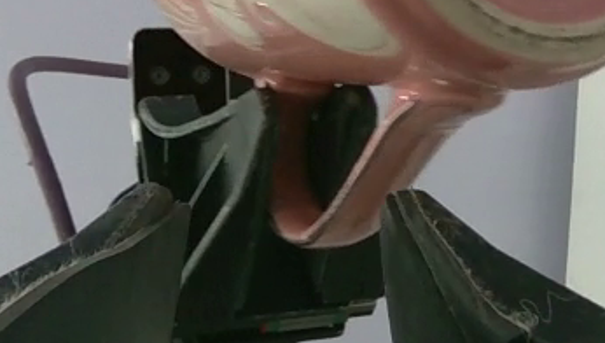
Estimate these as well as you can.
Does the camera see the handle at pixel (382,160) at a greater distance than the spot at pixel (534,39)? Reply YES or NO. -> YES.
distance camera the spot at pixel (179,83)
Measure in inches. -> The camera is 12.9 in from the spot at pixel (179,83).
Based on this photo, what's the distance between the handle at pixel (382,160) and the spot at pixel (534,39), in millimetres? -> roughly 49 mm
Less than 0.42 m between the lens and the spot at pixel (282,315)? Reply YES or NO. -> YES.
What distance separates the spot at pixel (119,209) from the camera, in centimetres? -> Looks like 12.5 cm.
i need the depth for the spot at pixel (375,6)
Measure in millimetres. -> The spot at pixel (375,6) sits about 115 mm away.
